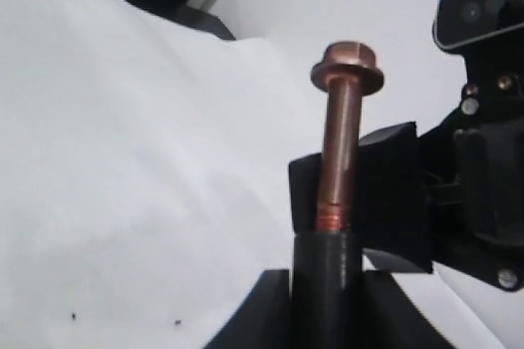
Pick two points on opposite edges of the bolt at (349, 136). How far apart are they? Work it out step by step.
Real span ≈ 3.6 cm
Endpoints: (346, 42), (351, 196)
Apparent span = √((351 - 346)² + (196 - 42)²) = 154 px
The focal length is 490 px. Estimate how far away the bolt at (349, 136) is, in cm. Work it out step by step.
Distance from the camera = focal length × real span / apparent span = 490 × 3.6 / 154 = 11.5 cm
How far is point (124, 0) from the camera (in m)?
0.591
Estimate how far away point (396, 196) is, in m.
0.186
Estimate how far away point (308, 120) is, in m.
0.729
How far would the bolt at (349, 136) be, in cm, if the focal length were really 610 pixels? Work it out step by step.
Distance from the camera = focal length × real span / apparent span = 610 × 3.6 / 154 = 14.3 cm
